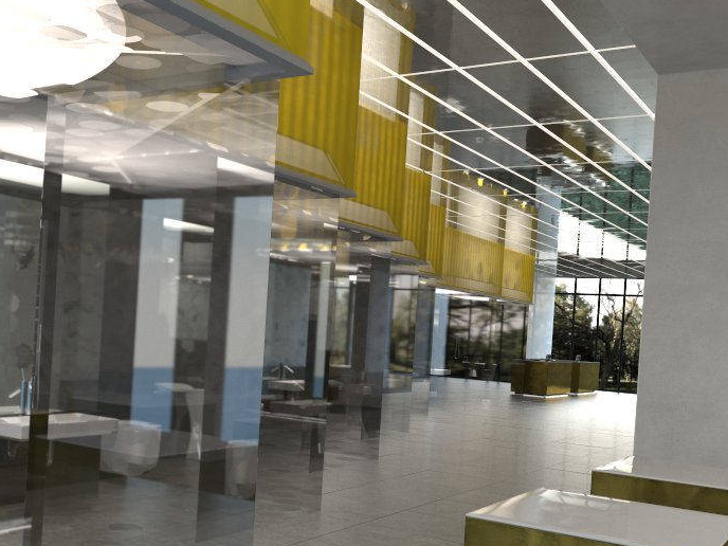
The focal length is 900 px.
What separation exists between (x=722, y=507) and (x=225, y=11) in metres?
5.56

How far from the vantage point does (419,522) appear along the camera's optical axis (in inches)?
430

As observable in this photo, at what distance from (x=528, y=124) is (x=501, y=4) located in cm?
581

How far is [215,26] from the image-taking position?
16.7 ft

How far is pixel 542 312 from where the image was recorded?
49710 mm

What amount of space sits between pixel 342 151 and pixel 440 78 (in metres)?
3.14

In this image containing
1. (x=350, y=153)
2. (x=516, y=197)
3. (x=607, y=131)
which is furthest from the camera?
(x=516, y=197)

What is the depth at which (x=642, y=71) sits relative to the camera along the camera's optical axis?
13.2 metres

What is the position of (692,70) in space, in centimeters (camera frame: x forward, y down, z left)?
(1120, -223, -357)

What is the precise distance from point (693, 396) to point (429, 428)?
1212 centimetres

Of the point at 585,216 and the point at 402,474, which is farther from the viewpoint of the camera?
the point at 585,216

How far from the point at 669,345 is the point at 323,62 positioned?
16.5 ft

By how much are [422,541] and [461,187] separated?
14.2 m

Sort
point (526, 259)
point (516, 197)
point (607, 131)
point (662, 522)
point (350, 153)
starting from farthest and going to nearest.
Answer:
point (526, 259), point (516, 197), point (607, 131), point (350, 153), point (662, 522)

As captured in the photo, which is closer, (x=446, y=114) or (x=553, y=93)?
(x=553, y=93)

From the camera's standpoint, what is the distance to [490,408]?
30.8 m

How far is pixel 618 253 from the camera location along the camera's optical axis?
37525 mm

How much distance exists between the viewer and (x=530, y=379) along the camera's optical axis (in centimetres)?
4069

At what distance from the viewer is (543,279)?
163 ft

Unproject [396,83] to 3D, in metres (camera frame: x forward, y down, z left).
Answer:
(13.82, -2.77, -0.43)

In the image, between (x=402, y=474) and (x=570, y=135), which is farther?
(x=570, y=135)

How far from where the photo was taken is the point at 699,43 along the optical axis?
10.3m

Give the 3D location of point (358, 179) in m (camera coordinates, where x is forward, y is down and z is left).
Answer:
(14.87, -1.49, 0.13)
